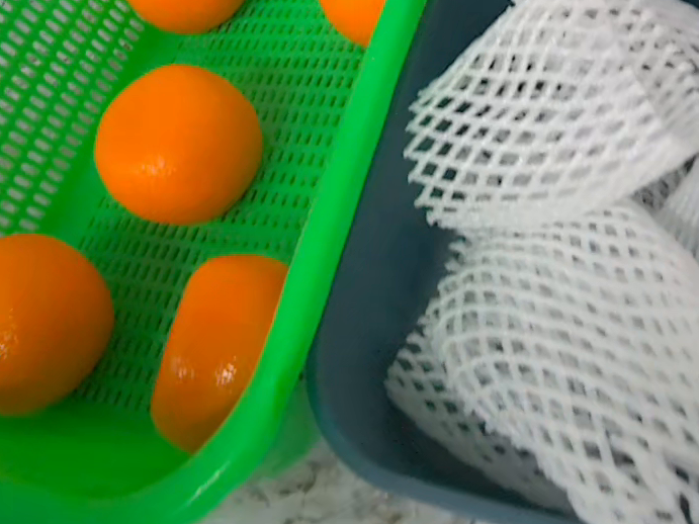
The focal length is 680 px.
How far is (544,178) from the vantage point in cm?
22.8

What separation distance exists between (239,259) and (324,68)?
0.151m

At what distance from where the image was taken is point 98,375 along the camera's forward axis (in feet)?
1.235

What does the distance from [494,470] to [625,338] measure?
72 millimetres

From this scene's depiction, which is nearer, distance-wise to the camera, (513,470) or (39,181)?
(513,470)

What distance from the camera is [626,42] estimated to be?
20.3 cm

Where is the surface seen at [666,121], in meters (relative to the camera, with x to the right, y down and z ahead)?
(0.102, -0.042, 0.201)

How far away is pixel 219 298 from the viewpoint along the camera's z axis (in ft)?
0.895

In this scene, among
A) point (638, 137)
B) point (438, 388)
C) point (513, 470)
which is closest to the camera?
point (638, 137)

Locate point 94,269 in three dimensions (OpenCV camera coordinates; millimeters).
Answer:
(-116, 2, 370)

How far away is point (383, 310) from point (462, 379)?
0.053 metres

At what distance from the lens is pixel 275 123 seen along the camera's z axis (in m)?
0.394

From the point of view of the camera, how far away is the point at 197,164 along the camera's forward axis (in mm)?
344

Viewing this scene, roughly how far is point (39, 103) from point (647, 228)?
1.126 ft

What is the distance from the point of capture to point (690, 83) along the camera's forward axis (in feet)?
0.709

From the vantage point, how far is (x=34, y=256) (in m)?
0.350

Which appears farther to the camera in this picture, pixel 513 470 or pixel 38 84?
pixel 38 84

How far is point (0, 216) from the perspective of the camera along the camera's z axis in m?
0.409

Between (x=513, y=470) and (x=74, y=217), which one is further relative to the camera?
(x=74, y=217)

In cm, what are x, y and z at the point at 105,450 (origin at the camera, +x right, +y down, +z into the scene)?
(-9.5, 7.1, 32.1)

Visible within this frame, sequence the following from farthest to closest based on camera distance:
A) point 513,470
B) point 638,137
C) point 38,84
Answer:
point 38,84
point 513,470
point 638,137

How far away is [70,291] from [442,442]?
18.6 cm

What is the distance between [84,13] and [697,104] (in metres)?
0.356
